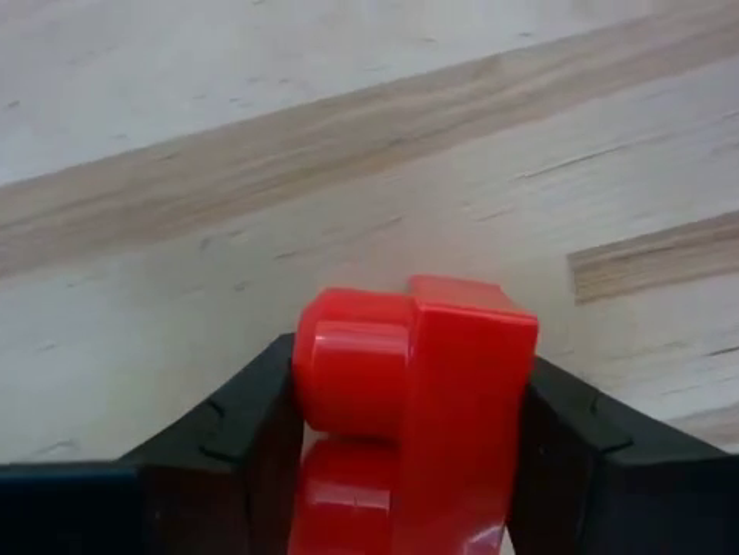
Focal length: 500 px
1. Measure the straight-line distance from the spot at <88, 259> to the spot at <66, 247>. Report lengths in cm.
Approx. 0.5 cm.
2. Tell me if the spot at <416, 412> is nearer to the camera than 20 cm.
Yes.
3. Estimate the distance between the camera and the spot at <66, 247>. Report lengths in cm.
Approx. 10.9 cm.
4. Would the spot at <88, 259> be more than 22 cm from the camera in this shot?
No.
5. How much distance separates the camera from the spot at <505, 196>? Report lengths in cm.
Approx. 11.2 cm.
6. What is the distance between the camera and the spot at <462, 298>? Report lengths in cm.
Approx. 8.7 cm.
